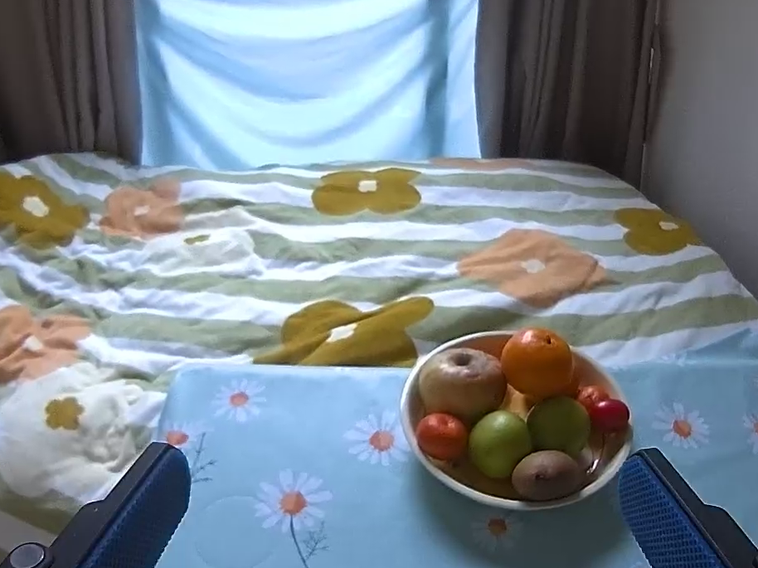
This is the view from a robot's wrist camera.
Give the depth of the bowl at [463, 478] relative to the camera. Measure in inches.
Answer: 15.2 in.
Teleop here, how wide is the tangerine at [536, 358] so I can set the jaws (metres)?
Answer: 0.057 m.
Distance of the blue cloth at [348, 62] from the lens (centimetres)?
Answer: 148.6 cm.
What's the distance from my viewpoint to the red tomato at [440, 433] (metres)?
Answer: 0.378 m.
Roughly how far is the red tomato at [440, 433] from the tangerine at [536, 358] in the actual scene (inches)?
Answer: 3.7 in.
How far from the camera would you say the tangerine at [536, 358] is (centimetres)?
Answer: 38.7 cm.
